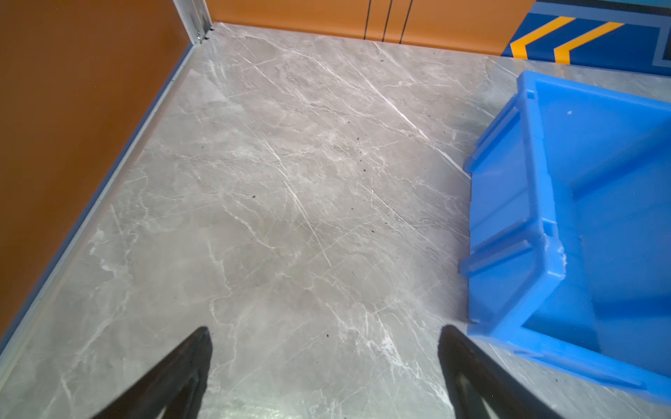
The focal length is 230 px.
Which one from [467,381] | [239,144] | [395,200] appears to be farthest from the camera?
[239,144]

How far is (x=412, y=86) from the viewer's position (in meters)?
0.393

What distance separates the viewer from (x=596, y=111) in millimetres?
239

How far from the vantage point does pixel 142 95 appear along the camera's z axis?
39.1cm

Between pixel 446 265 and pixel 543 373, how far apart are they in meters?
0.118

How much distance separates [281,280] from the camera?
25.0cm

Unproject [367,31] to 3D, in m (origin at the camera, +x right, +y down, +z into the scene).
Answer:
(0.079, -0.325, 0.471)

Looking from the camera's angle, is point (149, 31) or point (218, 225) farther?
point (149, 31)

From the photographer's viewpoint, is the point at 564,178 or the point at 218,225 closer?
the point at 218,225

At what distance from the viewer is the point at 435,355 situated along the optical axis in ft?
0.736

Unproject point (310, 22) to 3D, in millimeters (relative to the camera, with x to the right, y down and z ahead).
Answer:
(-35, -342, 470)

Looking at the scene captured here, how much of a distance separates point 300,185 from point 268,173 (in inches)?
1.78

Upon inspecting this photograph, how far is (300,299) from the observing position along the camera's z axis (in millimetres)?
243

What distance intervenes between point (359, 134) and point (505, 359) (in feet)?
0.953

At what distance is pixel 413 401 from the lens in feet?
0.684

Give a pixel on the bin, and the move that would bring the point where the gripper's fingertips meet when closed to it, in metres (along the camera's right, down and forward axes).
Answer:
(509, 203), offset (0.166, -0.053, 0.121)

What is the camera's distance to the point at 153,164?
0.309 meters

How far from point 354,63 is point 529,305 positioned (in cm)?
40.1
